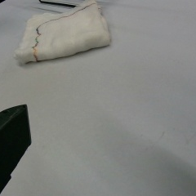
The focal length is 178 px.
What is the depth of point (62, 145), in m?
0.162
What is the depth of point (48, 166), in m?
0.151
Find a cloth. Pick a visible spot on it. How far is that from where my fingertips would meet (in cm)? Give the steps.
Where the fingertips would meet: pixel (113, 108), depth ~ 11.2 cm
Cloth: pixel (64, 33), depth ~ 26.1 cm
Ahead = object depth - fingertip depth = 26.1 - 11.2 = 14.9 cm
Right of the fingertips ~ -6.1 cm
Down from the fingertips ~ -10.1 cm
Distance = sqrt(ahead**2 + right**2 + down**2) = sqrt(14.9**2 + (-6.1)**2 + (-10.1)**2) = 19.0 cm
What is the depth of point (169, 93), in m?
0.168
